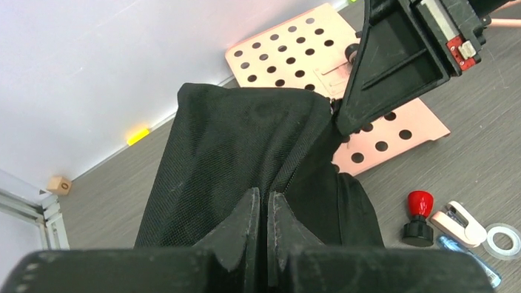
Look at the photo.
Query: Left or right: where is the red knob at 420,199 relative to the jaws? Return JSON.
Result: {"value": "right"}
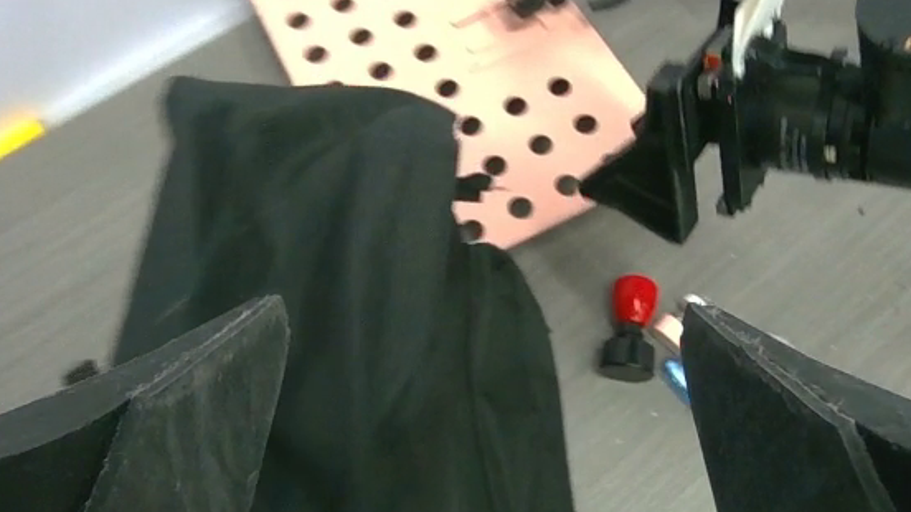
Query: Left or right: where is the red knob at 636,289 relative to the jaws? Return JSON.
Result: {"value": "right"}
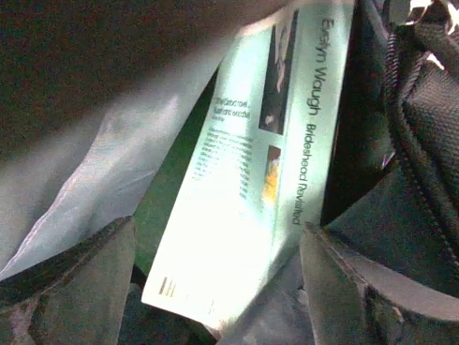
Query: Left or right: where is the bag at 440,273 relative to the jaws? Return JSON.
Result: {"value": "right"}
